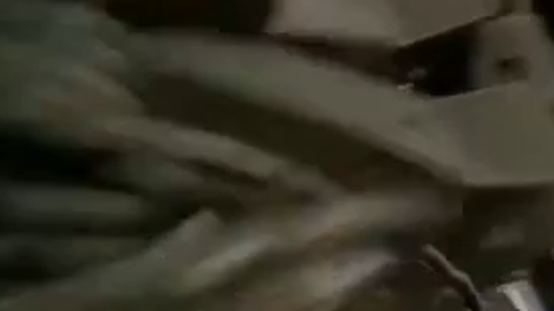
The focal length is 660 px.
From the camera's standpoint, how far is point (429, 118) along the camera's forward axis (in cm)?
10.3

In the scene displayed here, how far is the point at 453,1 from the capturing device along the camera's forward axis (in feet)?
0.389

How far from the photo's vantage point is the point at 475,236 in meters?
0.110

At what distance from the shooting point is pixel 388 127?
98 mm

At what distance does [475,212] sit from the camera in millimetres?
108

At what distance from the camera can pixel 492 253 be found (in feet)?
0.370

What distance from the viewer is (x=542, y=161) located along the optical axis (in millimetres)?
107
